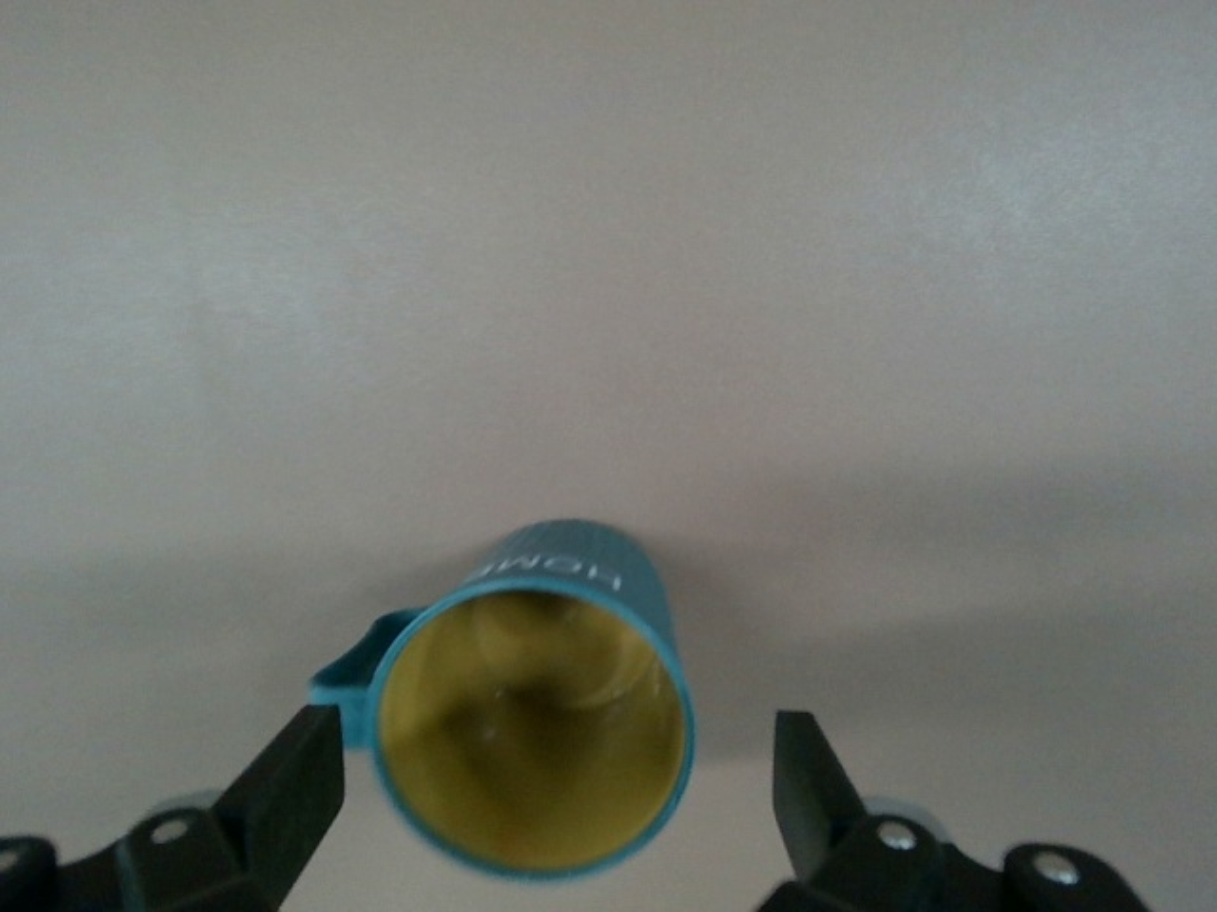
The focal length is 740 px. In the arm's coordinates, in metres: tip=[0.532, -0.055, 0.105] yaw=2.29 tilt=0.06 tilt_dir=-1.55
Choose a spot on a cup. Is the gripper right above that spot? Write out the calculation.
Cup: pixel (518, 707)
Going straight down, the gripper lands at: (595, 595)
Gap right in the picture ≈ -0.029 m
Gap up in the picture ≈ -0.041 m
Picture right, in the arm's axes = (cos(yaw), sin(yaw)) = (cos(2.29), sin(2.29)) = (-0.659, 0.752)
Picture up, in the arm's axes = (-sin(yaw), cos(yaw)) = (-0.752, -0.659)
Move = gap right * picture right + gap up * picture up = -0.029 * (-0.659, 0.752) + (-0.041) * (-0.752, -0.659) = (0.050, 0.005) m
Goal = tip + move = (0.532, -0.055) + (0.050, 0.005) = (0.582, -0.050) m
Length of the move = sqrt(0.050^2 + 0.005^2) = 0.050 m
Lined up (within 0.02 m)? 0.050 >= 0.02, so no
